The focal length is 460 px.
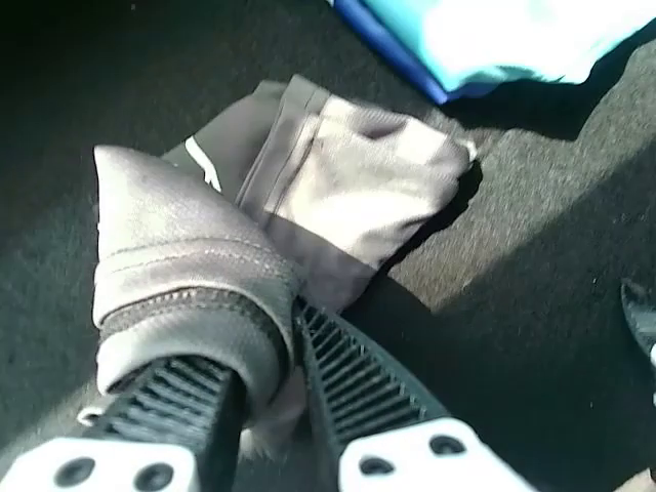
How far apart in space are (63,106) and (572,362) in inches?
11.75

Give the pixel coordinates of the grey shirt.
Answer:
(354, 195)

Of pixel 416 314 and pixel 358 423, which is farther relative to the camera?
pixel 416 314

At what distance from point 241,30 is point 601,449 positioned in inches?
11.26

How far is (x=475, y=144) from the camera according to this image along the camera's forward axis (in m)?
0.243

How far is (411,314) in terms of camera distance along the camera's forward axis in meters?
0.241

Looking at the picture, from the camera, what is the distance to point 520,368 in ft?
0.784

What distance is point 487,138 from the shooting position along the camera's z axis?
243mm

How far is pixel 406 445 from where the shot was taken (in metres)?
0.077

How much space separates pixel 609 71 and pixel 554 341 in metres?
0.143

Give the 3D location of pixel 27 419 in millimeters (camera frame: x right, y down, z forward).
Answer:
(-151, 94, 243)

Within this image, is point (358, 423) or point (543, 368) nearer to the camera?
point (358, 423)

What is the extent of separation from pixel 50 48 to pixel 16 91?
2.9cm

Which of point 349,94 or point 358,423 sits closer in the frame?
point 358,423

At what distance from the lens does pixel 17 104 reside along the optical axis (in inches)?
9.89

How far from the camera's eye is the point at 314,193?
0.203m

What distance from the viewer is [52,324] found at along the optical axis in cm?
24.6

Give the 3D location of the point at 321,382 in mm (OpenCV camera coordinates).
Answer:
(1, 30, 98)
